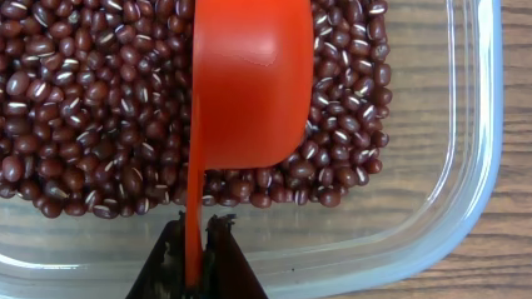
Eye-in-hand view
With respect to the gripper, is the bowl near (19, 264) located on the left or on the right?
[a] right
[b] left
[b] left

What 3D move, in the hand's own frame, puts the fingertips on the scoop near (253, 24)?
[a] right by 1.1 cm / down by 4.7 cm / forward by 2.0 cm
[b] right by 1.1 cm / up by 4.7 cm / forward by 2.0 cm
[b] right by 1.1 cm / up by 4.7 cm / forward by 2.0 cm

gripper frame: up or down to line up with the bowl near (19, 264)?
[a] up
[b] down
[b] down

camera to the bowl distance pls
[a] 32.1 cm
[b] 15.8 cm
[b] 15.8 cm

